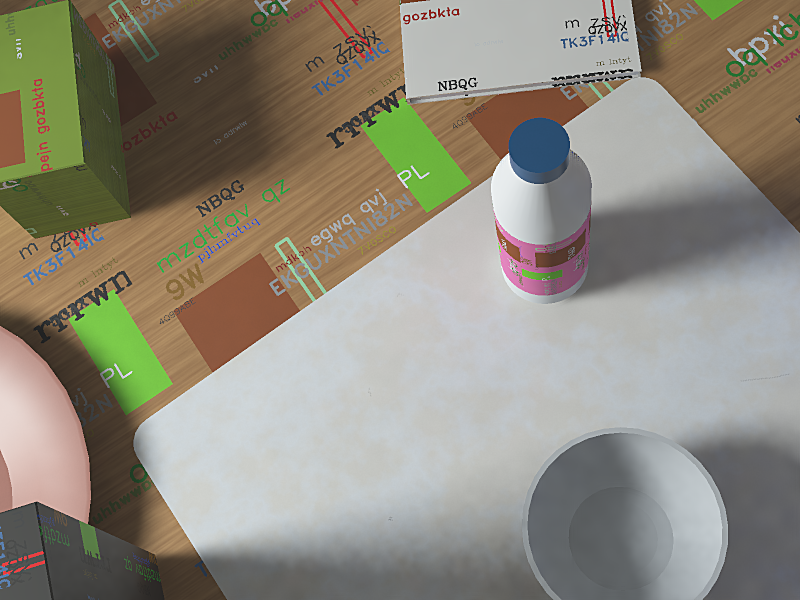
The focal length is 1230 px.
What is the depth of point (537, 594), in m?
0.69
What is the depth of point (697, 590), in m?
0.65
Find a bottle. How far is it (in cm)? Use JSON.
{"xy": [542, 213], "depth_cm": 62.9}
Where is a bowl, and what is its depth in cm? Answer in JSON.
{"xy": [624, 520], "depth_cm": 69.0}
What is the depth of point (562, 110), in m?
0.79
